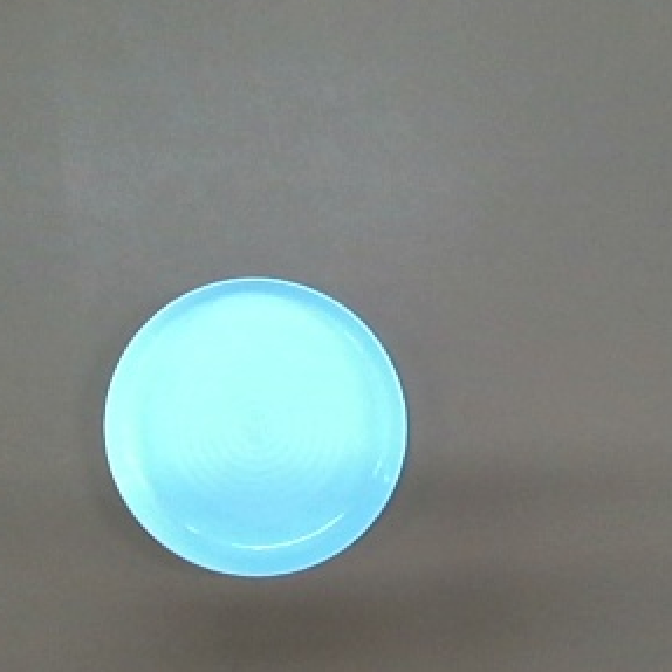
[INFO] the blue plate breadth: 18.4 cm
